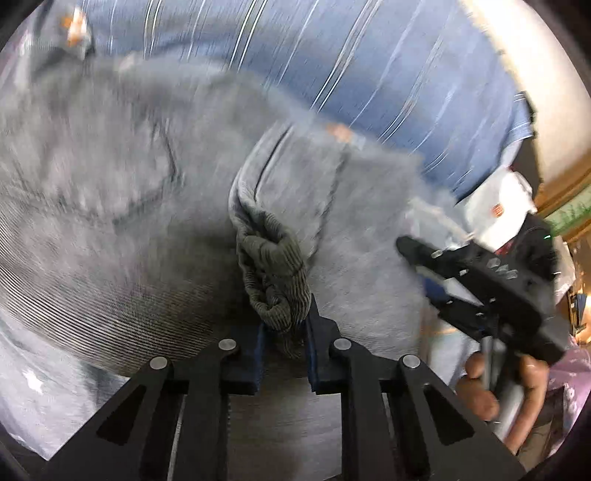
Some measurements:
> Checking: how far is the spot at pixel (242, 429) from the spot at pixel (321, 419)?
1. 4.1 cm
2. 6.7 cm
2
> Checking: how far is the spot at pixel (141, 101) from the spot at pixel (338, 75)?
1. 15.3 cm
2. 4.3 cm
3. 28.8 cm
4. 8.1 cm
3
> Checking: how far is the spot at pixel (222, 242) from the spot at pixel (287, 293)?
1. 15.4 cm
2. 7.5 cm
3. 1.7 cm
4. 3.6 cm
2
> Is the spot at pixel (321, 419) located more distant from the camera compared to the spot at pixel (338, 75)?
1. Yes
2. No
2
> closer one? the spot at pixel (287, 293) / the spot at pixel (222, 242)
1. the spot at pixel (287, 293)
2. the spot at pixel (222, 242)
1
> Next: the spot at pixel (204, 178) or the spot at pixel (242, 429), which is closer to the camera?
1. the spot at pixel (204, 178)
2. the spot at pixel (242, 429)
2
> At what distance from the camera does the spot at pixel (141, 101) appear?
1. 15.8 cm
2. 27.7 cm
1
